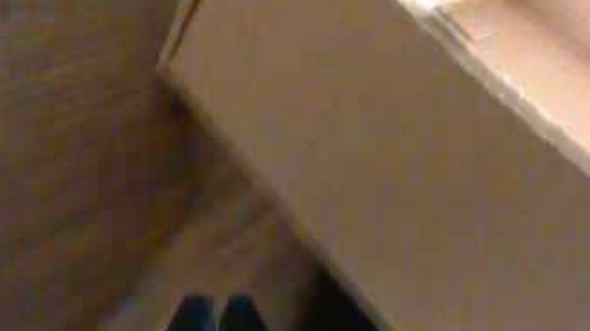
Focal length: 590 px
**At what distance from the camera does point column 275, row 98 appear?**
around 92 millimetres

**At what distance from the camera does point column 20, row 245 appear?**
around 89 millimetres

**At what distance from the camera does point column 187, row 304 appear?**
around 89 millimetres

**At what distance from the camera does point column 93, row 279 appear?**
around 101 millimetres

**At what distance from the camera does point column 413, row 120 appear?**
around 84 millimetres

**At what distance from the camera does point column 138, row 257 appear?**
around 109 millimetres

